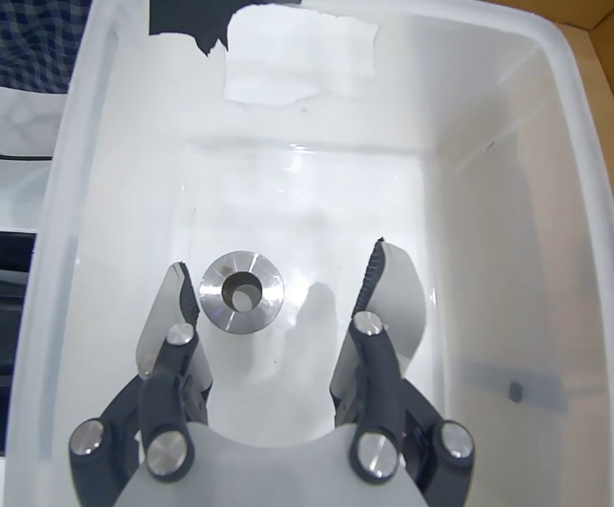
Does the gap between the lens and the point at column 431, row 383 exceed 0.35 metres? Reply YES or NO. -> NO
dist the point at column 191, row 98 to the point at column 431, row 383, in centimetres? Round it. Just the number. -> 23
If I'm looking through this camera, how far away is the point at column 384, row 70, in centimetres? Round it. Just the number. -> 14
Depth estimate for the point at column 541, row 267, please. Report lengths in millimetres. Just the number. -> 124
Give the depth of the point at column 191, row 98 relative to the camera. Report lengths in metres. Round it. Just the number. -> 0.16
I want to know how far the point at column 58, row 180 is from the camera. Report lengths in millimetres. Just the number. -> 79
